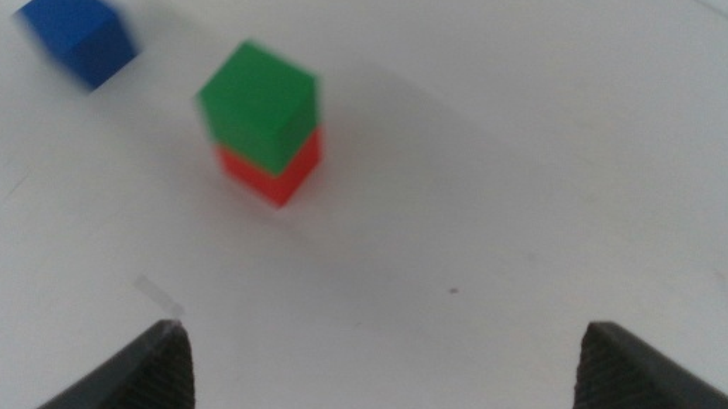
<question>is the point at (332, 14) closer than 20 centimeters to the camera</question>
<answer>Nope.</answer>
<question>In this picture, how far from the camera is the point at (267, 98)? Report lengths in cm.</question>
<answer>35.0</answer>
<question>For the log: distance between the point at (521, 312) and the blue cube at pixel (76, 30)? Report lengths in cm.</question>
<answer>35.0</answer>
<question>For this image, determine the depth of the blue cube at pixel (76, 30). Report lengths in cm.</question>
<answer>42.5</answer>
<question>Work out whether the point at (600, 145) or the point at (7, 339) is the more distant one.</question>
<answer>point at (600, 145)</answer>
